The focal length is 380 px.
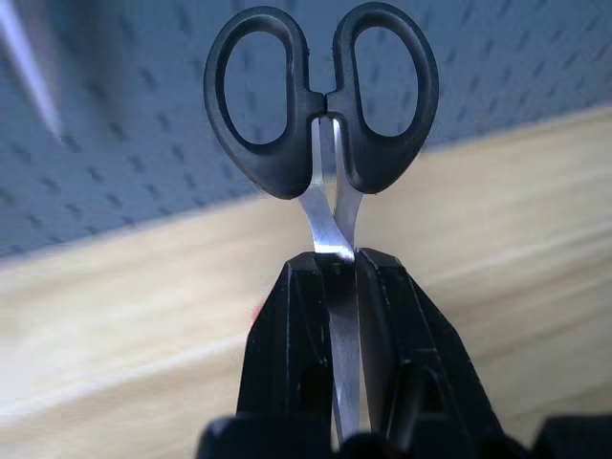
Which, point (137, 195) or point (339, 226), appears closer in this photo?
point (339, 226)

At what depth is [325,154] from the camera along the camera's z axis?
10.2 centimetres

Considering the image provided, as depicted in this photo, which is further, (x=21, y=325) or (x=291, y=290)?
(x=21, y=325)

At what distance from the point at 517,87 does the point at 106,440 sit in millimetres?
335

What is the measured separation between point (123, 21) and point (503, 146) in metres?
0.263

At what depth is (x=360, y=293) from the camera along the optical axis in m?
0.093

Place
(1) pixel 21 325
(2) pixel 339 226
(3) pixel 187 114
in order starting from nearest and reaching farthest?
(2) pixel 339 226 < (3) pixel 187 114 < (1) pixel 21 325

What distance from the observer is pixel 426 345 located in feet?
0.225

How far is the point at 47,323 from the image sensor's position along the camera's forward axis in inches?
9.17

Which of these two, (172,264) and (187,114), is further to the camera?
(172,264)

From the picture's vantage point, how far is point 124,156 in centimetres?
21.2

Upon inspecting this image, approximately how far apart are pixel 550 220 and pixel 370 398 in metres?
0.233

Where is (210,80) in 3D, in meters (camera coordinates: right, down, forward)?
(-0.025, -0.040, 0.101)

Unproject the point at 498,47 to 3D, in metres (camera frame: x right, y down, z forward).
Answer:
(0.117, -0.112, 0.228)

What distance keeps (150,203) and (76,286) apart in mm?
73

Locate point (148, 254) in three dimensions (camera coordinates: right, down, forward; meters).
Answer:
(-0.105, 0.016, 0.253)

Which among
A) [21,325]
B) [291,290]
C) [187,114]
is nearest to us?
[291,290]

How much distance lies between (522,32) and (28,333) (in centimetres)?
35.2

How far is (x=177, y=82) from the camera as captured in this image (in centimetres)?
18.6

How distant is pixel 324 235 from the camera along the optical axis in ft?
0.338

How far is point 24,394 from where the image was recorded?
0.212 meters

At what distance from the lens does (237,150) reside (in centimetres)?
9.9

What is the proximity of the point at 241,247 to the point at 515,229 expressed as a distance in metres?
0.182
